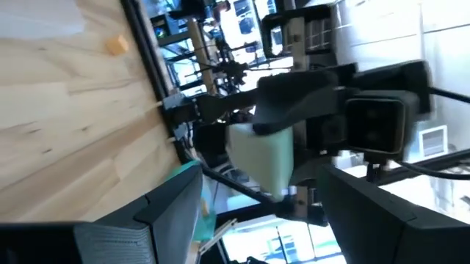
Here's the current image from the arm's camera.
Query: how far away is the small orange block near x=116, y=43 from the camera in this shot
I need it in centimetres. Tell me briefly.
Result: Along the camera's viewing axis, the small orange block near x=116, y=43 is 48.7 centimetres out.
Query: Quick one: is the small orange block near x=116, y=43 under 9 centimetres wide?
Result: yes
